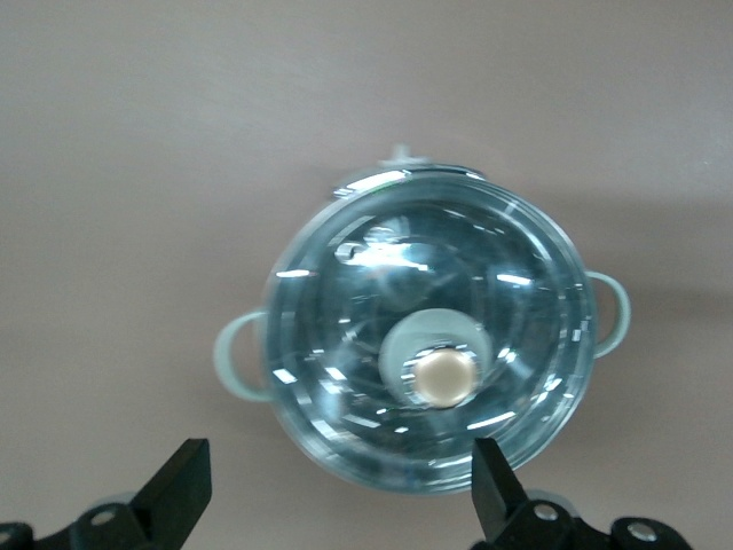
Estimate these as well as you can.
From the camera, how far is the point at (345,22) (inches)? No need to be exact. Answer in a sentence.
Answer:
From where the picture was taken, the point at (345,22) is about 16 in away.
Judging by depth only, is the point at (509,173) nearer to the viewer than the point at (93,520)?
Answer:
No.
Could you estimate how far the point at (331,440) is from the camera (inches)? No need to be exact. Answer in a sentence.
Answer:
The point at (331,440) appears at a camera distance of 14 in.
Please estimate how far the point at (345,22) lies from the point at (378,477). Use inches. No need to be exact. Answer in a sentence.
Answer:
The segment joining the point at (345,22) and the point at (378,477) has a length of 15 in.
